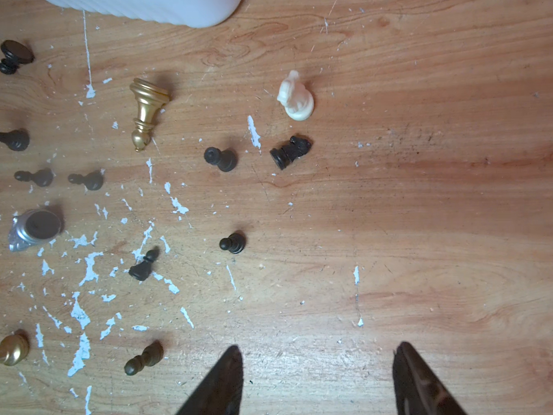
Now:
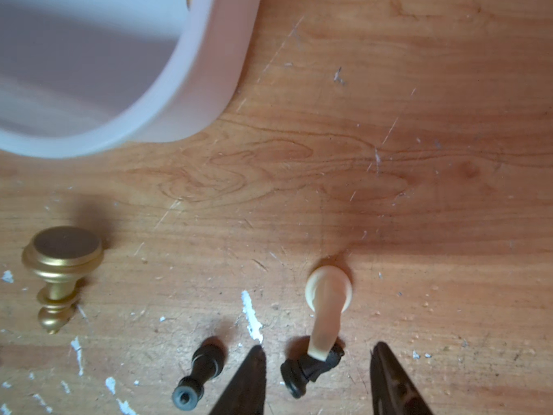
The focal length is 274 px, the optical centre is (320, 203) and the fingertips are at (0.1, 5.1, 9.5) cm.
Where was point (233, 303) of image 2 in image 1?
[242, 124]
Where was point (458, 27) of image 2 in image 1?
out of view
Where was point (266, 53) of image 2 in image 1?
out of view
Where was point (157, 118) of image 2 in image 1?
out of view
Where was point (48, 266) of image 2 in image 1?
[143, 88]
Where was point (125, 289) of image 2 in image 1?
[180, 123]
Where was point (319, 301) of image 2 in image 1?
[294, 111]
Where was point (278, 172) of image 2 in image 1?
[268, 41]
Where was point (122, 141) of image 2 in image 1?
out of view
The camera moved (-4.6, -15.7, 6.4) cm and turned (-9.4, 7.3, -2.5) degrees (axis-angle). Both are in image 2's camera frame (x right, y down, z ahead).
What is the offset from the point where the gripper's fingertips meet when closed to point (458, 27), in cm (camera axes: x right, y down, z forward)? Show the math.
Match in image 1: out of view, so can't triangulate
Estimated depth ≈ 13.5 cm
Right of the camera ≈ 6.8 cm
Down from the camera ≈ -8.1 cm
Offset = (right, down, depth) - fingertips = (6.8, -8.1, 13.5) - (0.1, 5.1, 9.5) = (6.7, -13.2, 4.0) cm
Is that point where the fingertips would close? no
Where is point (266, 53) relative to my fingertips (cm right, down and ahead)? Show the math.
Match in image 1: out of view, so can't triangulate
Estimated depth ≈ 13.9 cm
Right of the camera ≈ -2.7 cm
Down from the camera ≈ -7.1 cm
Offset = (right, down, depth) - fingertips = (-2.7, -7.1, 13.9) - (0.1, 5.1, 9.5) = (-2.8, -12.2, 4.4) cm
Is that point where the fingertips would close? no
